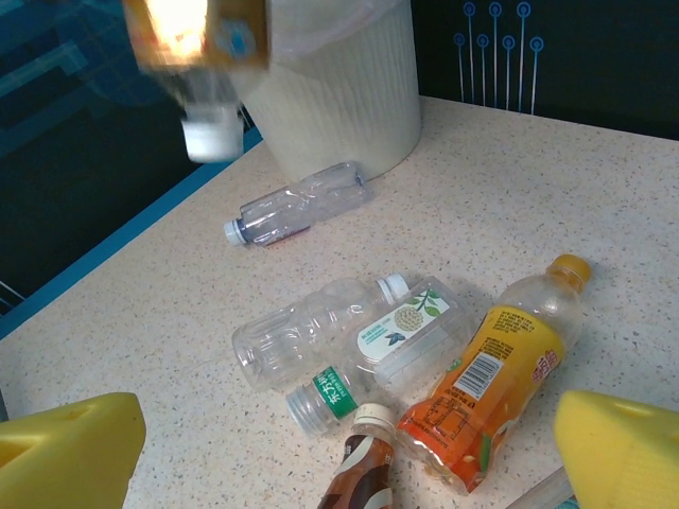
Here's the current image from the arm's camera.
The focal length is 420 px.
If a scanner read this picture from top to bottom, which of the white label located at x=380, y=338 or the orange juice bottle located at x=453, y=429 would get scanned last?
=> the orange juice bottle
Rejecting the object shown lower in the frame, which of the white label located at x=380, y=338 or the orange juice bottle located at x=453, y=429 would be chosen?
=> the white label
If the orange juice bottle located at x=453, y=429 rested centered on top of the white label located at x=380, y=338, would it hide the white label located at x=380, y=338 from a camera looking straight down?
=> yes
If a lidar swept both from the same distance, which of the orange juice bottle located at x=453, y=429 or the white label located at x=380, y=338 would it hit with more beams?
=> the orange juice bottle
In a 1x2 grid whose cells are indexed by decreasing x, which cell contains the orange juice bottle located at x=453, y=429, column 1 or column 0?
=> column 0
